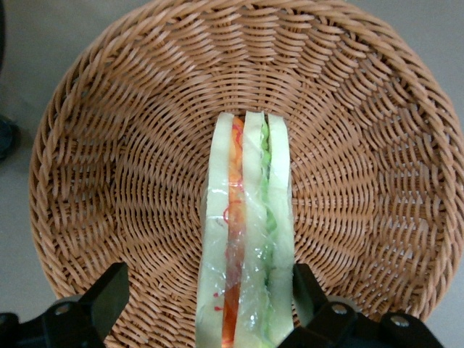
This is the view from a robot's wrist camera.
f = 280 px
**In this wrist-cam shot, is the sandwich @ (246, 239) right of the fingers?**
yes

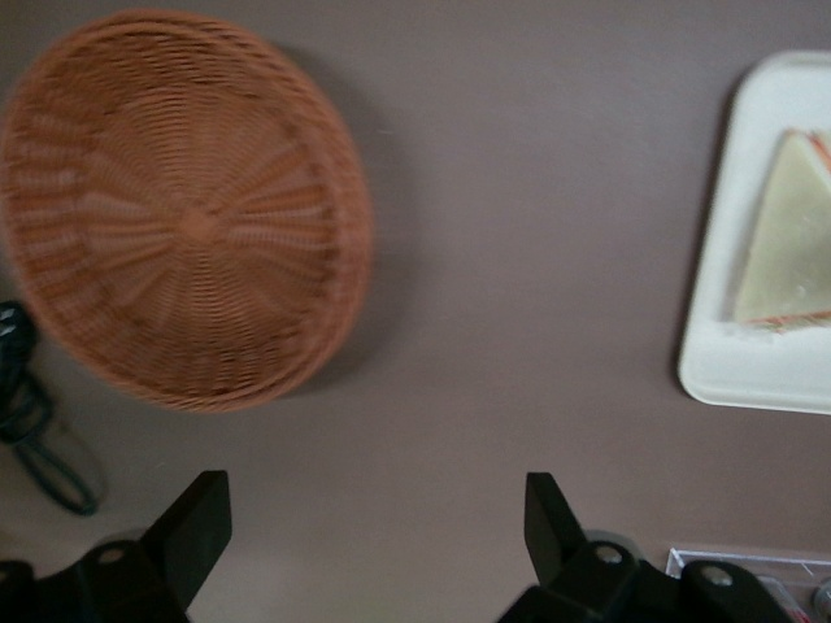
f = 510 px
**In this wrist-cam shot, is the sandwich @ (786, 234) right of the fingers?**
yes

